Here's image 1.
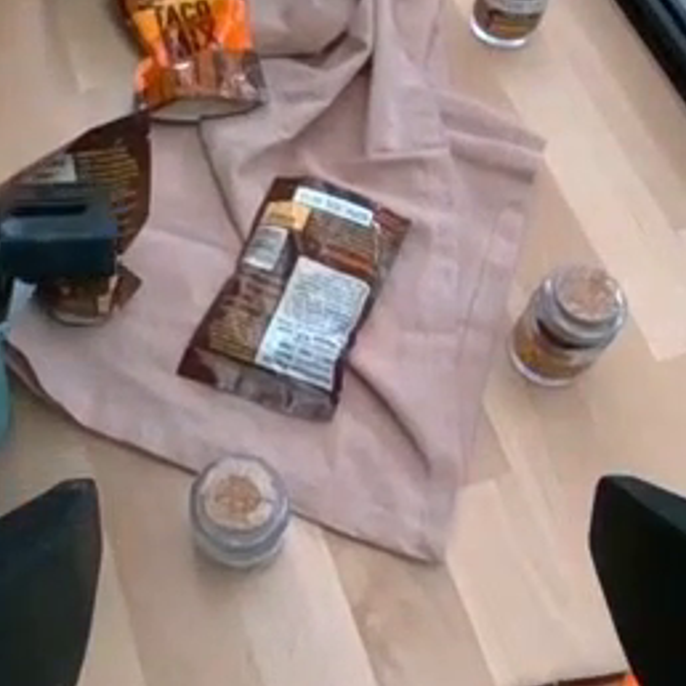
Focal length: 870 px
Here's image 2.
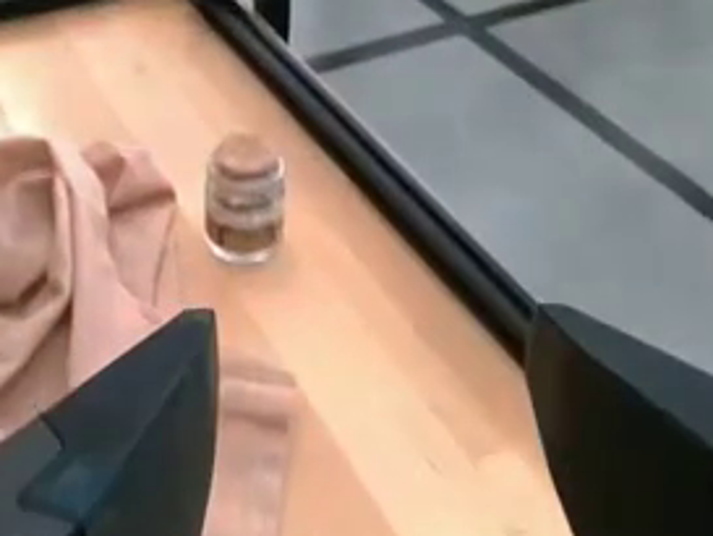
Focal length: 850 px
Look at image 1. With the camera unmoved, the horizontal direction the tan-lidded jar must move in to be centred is left.
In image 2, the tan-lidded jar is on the left.
